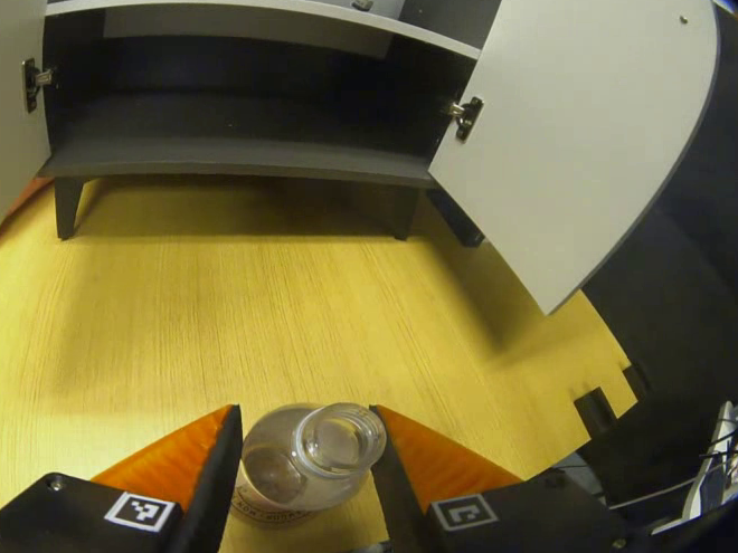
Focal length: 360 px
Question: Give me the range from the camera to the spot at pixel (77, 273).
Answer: Estimated at 30.0 cm.

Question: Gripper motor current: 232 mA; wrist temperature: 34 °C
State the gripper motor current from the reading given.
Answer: The gripper motor current is 232 mA.

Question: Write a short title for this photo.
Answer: Gripping a bottle before an open cabinet

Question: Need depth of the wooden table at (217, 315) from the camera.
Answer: About 33.5 cm.

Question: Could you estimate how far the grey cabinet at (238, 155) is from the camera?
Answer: 33.9 cm from the camera.

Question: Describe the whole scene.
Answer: A gripper with orange and black fingers holds a clear, open-topped bottle above a light wood surface. Beyond it stands a small cabinet on short legs, with pale doors swung open and a dark, empty lower compartment.

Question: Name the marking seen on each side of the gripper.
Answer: Black-and-white square fiducial markers

